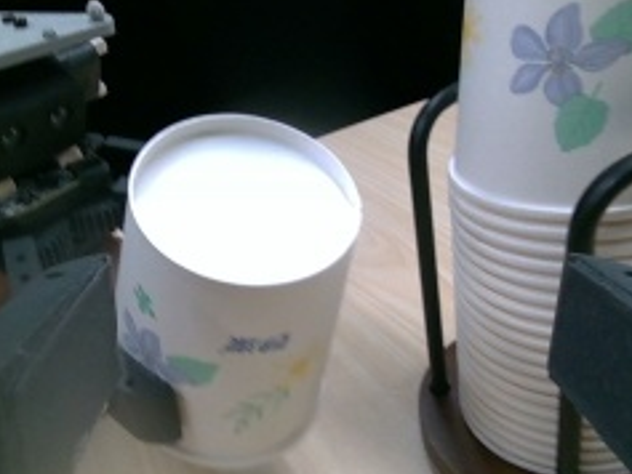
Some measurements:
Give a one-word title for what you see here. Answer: Cups
Between the held cup near (x=238, y=291) and the spot at pixel (x=478, y=131), how far is it? Answer: 8.4 centimetres.
Would the spot at pixel (x=100, y=211) be more than 10 centimetres from the camera in this shot? Yes or no? Answer: Yes.
The held cup near (x=238, y=291) is how far from the camera? Answer: 11.8 centimetres.
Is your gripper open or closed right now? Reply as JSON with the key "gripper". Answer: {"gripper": "open"}
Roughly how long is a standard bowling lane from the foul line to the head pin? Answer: It is about 18 metres, or 60 feet, long.
Would you say the spot at pixel (x=502, y=83) is behind the spot at pixel (x=281, y=248), depth-wise, from the camera's view? Yes or no? Answer: Yes.
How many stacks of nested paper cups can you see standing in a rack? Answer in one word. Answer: One
